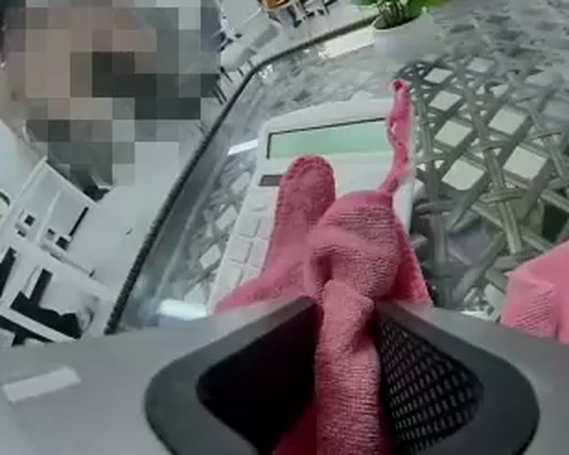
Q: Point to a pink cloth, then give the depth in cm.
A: column 343, row 268, 10 cm
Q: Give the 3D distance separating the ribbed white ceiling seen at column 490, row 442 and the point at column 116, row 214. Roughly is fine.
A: No ribbed white ceiling in view, so I can't say.
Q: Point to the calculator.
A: column 350, row 139
